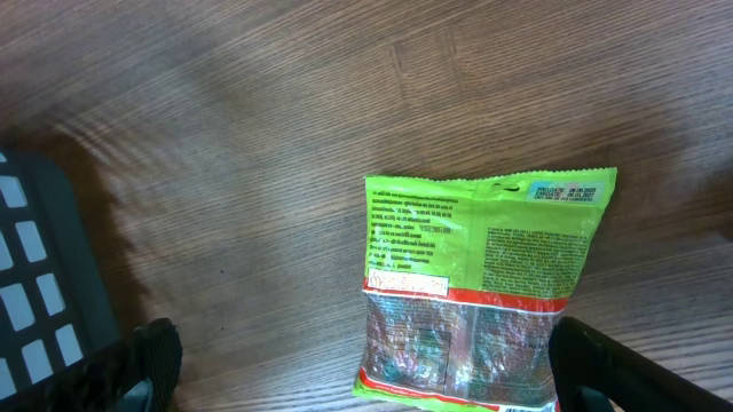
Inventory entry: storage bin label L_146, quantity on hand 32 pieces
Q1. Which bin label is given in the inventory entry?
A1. L_146

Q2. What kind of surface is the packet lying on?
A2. A brown wood-grain surface

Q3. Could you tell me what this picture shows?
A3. A green and red plastic packet with a clear window lies on a wood-grain surface, with dark gripper fingers at the bottom and part of a dark object with white rectangles at the left.

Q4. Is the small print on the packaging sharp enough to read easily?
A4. No, the small print is too blurry to read easily.

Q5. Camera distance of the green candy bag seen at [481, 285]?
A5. ~8.7 in

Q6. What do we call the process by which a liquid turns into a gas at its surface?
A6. Evaporation

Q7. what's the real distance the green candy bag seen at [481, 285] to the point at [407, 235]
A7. ~2.1 in

